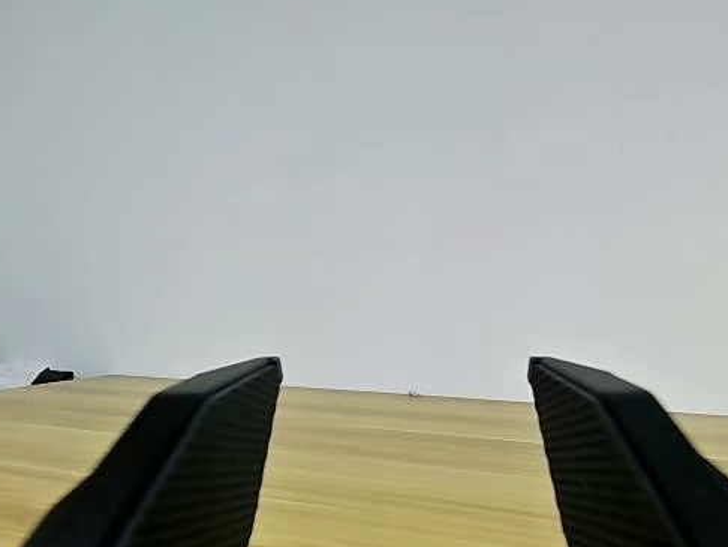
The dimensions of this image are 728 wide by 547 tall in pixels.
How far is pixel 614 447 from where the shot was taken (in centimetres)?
6.1

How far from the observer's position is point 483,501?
363mm

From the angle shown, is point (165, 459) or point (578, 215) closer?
point (165, 459)

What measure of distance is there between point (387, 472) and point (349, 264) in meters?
0.473

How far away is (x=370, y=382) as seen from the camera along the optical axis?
2.743ft

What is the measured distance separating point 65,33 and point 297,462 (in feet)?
3.411

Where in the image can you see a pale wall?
[408,134]

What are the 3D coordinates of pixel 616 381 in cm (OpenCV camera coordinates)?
(4.3, 1.8, 7.2)

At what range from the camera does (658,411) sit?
0.063 meters

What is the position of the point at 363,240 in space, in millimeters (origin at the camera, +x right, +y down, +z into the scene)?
(0, -58, 843)

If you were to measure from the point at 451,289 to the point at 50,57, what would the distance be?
3.167ft

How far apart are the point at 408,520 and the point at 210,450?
0.311 metres

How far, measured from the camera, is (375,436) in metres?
0.547

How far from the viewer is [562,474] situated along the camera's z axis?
0.081 meters

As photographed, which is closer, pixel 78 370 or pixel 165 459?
pixel 165 459

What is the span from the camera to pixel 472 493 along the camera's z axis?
1.238 ft

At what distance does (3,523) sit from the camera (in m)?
0.342

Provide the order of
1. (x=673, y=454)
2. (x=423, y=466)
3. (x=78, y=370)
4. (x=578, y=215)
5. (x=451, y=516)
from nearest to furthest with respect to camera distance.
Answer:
(x=673, y=454)
(x=451, y=516)
(x=423, y=466)
(x=578, y=215)
(x=78, y=370)
